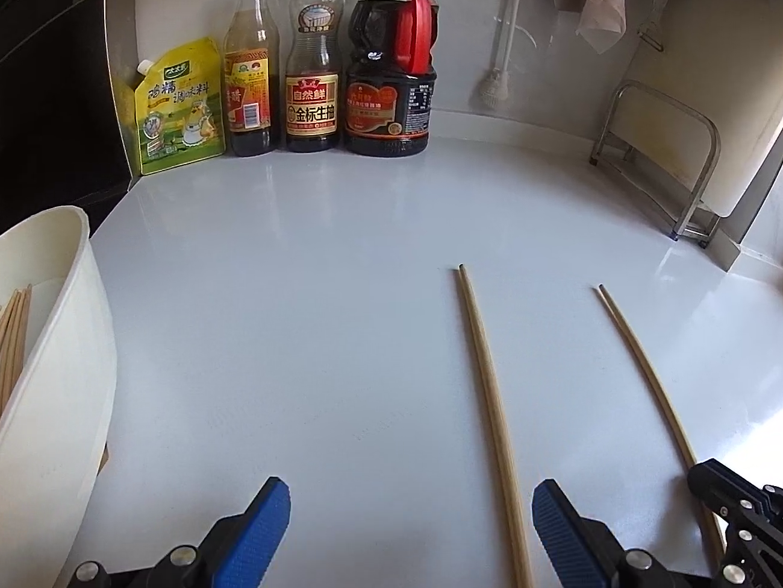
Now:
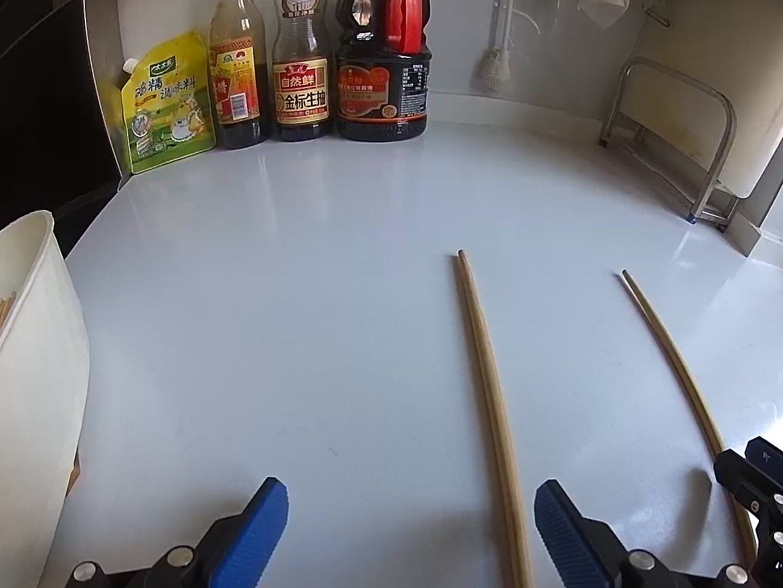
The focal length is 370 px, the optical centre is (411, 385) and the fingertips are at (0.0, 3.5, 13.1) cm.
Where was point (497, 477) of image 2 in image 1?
[498, 476]
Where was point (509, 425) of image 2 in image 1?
[508, 429]
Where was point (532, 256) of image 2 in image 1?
[523, 271]
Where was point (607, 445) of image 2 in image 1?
[595, 453]
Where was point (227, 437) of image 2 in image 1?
[246, 434]
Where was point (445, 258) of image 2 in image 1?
[446, 271]
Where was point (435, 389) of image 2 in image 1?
[441, 393]
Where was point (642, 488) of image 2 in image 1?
[628, 494]
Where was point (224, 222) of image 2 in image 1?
[240, 229]
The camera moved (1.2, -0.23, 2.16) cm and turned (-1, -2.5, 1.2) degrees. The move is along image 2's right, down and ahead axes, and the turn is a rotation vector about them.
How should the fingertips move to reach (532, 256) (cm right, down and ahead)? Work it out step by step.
In image 1: (523, 271)
Lens distortion: small
With the camera's turn undone = (523, 271) rotated by (1, 2.5, -1.2) degrees = (539, 260)
Parallax in x = 539 - 532 = 7 px, too small to triangulate
Depth by eye: about 22.4 cm
Right of the camera: about 7.9 cm
Down from the camera: about -8.5 cm
Offset = (right, down, depth) - fingertips = (7.9, -8.5, 22.4) - (0.0, 3.5, 13.1) = (7.9, -12.0, 9.3) cm
If I closed now, would that point be between the fingertips? no
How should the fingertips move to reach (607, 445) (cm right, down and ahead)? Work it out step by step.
In image 1: (595, 453)
Lens distortion: too large to triangulate
Depth by eye: about 15.1 cm
Right of the camera: about 9.0 cm
Down from the camera: about 2.8 cm
Offset = (right, down, depth) - fingertips = (9.0, 2.8, 15.1) - (0.0, 3.5, 13.1) = (9.0, -0.7, 2.0) cm
If I closed now, would that point be between the fingertips? no
